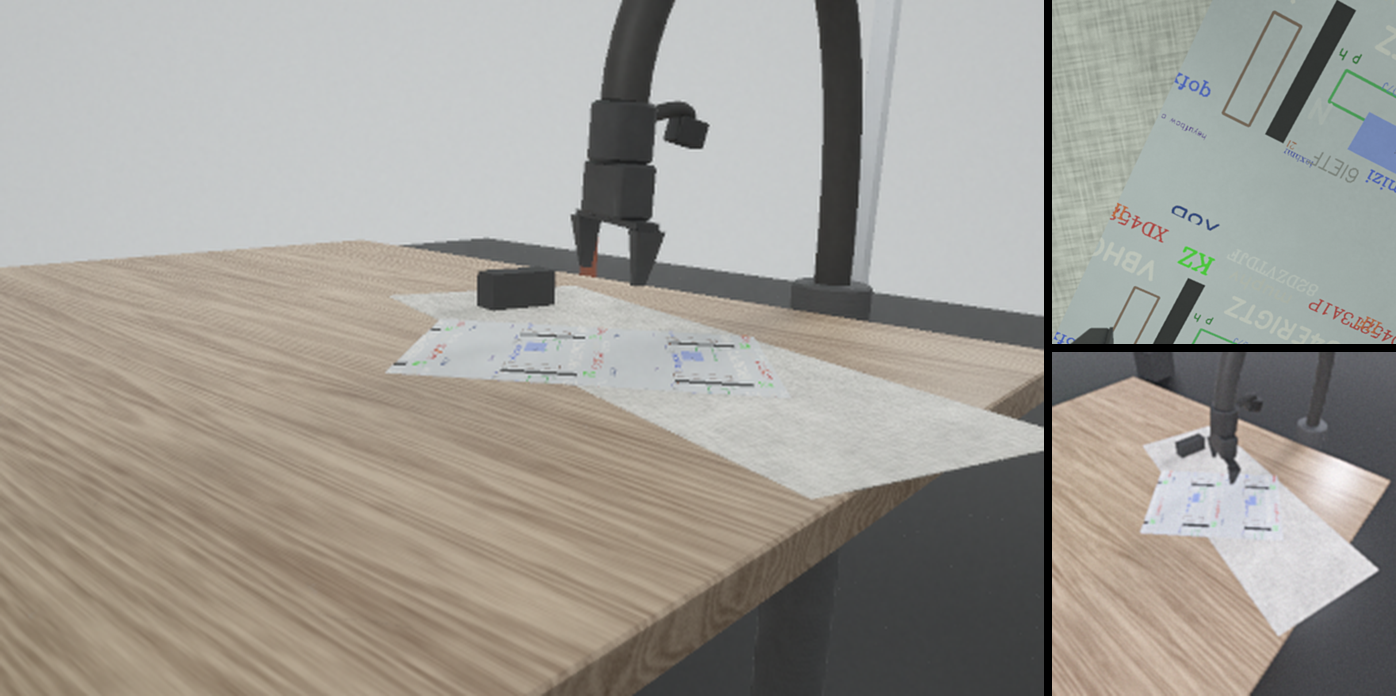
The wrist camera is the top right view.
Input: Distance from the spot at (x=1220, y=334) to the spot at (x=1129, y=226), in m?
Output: 0.069
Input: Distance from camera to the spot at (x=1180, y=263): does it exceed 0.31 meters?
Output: no
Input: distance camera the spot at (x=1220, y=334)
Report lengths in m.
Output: 0.191
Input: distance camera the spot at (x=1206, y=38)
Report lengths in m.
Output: 0.162
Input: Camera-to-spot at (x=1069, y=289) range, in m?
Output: 0.178
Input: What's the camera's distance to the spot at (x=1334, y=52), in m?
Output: 0.169
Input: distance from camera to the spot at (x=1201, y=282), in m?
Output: 0.184
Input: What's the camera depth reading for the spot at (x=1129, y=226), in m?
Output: 0.175
